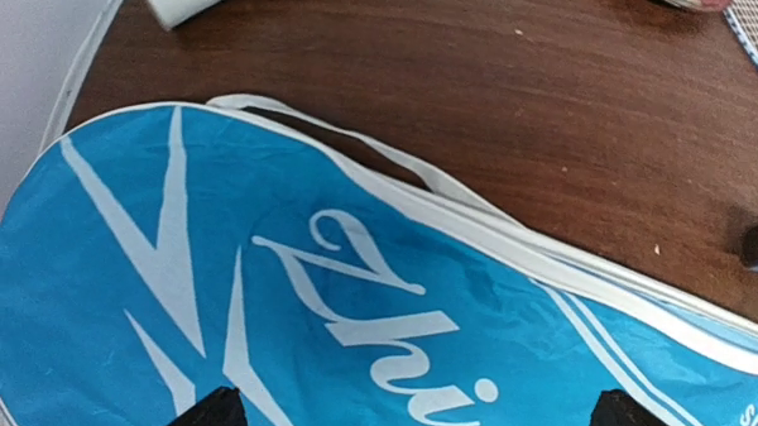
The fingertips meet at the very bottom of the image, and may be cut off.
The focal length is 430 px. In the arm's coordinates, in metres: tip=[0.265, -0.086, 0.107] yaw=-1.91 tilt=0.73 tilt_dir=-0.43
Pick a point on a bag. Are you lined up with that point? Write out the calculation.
Bag: pixel (411, 341)
Spot straight below the gripper: (402, 380)
Gap right in the picture ≈ 0.003 m
Gap up in the picture ≈ 0.017 m
Picture right, in the arm's axes = (cos(yaw), sin(yaw)) = (cos(-1.91), sin(-1.91)) = (-0.333, -0.943)
Picture up, in the arm's axes = (-sin(yaw), cos(yaw)) = (0.943, -0.333)
Move = gap right * picture right + gap up * picture up = 0.003 * (-0.333, -0.943) + 0.017 * (0.943, -0.333) = (0.015, -0.008) m
Goal = tip + move = (0.265, -0.086) + (0.015, -0.008) = (0.280, -0.094) m
Length of the move = sqrt(0.015^2 + (-0.008)^2) = 0.017 m
Lined up (within 0.02 m)? 0.017 < 0.02, so yes
